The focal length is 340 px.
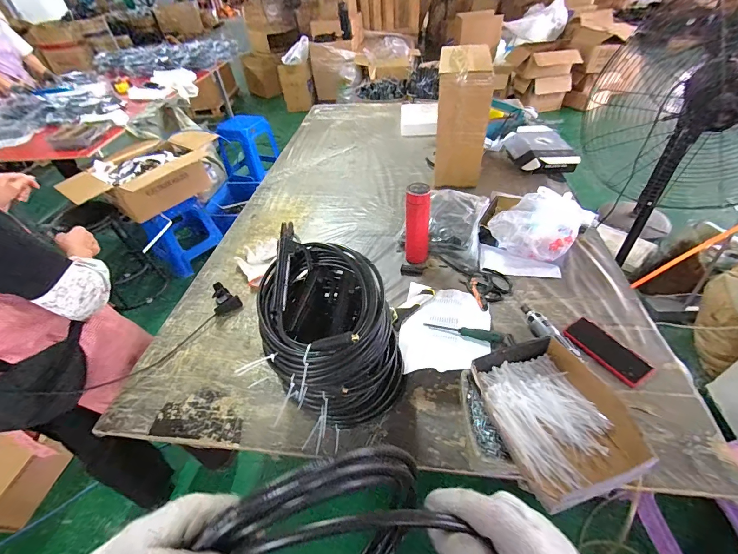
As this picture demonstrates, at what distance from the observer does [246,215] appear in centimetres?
124.8

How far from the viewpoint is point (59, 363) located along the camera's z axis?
0.73m

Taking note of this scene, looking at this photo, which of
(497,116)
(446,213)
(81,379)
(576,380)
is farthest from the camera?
(497,116)

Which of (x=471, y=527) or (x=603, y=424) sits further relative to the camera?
(x=603, y=424)

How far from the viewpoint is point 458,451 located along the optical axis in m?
0.63

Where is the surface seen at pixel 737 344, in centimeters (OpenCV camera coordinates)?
(145.2, 26.5, 133.8)

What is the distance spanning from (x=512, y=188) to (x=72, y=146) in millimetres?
2280

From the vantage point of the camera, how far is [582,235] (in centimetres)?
102.6

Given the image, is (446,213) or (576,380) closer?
(576,380)

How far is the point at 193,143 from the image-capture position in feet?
6.76

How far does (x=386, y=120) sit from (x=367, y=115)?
16.5cm

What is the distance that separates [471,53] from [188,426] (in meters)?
1.32

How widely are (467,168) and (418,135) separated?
0.52 meters

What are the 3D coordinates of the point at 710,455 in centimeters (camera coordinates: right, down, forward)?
(58.1, 30.4, 57.7)

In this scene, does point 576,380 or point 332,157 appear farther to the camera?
point 332,157

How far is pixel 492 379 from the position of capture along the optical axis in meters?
0.64

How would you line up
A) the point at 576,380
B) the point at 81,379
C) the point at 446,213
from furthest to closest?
the point at 446,213, the point at 81,379, the point at 576,380

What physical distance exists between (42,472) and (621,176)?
2.35 m

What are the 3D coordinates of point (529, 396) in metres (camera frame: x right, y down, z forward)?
(0.288, 0.215, 0.610)

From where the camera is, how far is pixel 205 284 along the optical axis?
0.99 m

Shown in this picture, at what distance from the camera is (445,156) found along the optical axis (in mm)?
1196

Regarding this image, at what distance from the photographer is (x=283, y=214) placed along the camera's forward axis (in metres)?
1.23

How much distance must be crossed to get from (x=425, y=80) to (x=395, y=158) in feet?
4.63
